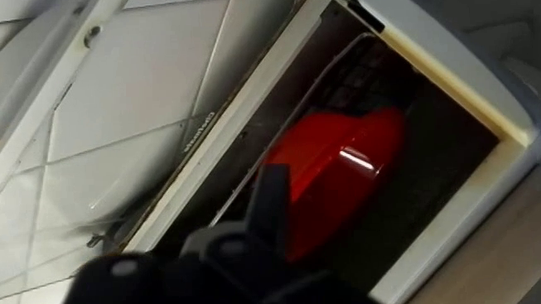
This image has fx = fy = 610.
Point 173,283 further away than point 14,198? no
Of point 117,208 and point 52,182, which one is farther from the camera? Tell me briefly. That would be point 117,208.
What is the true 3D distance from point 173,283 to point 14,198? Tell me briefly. Around 0.317 m, point to point.
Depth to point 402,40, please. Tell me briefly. 0.378 m, roughly.
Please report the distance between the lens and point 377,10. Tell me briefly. Estimated at 0.384 m.
